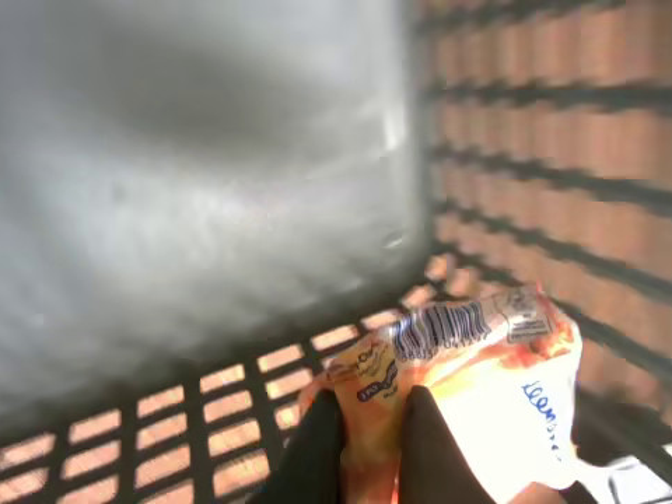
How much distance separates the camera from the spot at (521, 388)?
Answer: about 9.8 cm
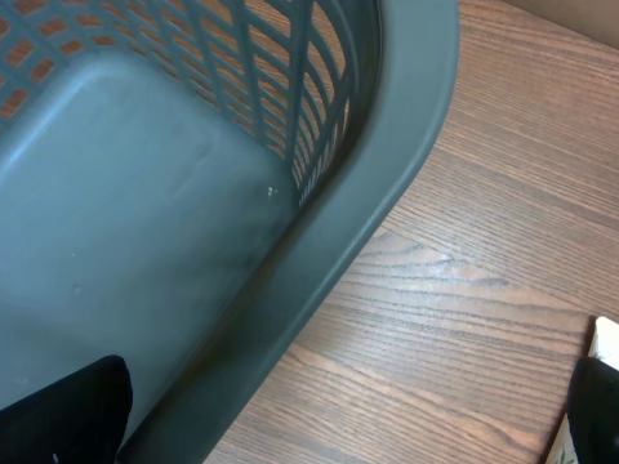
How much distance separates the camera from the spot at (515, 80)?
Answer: about 38.8 cm
